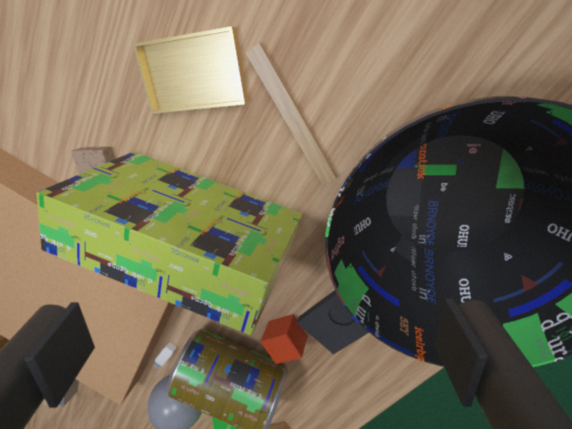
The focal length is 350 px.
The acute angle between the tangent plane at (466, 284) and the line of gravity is 31 deg.
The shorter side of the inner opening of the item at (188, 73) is 1.9 in.
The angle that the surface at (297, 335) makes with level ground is 90 deg.
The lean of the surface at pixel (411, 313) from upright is 18 deg.
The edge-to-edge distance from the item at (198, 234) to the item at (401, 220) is 1.4 in.
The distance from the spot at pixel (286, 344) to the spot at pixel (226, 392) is 2.9 in.
